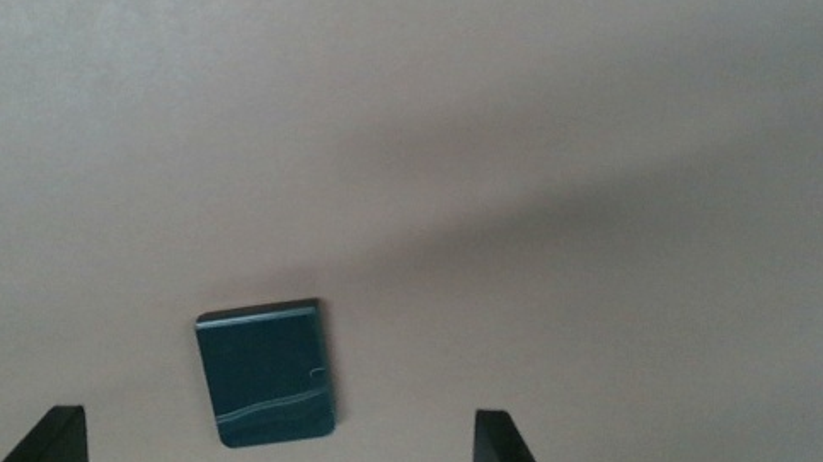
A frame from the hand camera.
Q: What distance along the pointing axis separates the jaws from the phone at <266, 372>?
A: The phone at <266, 372> is 218 mm ahead.
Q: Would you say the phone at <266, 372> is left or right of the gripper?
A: Left, I think.
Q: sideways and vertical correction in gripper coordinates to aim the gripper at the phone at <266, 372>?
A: It's 24 mm left and 75 mm down in the gripper's frame.
